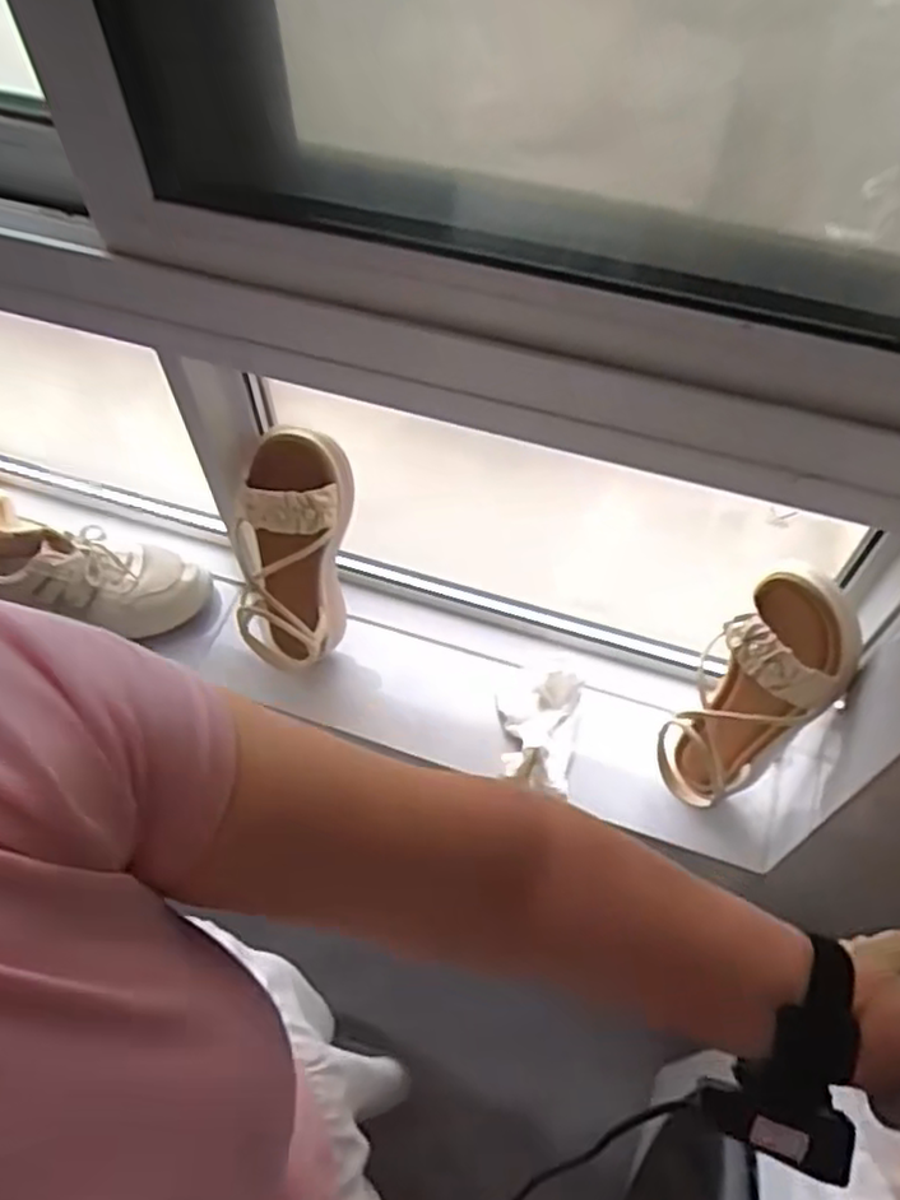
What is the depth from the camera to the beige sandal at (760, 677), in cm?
72.5
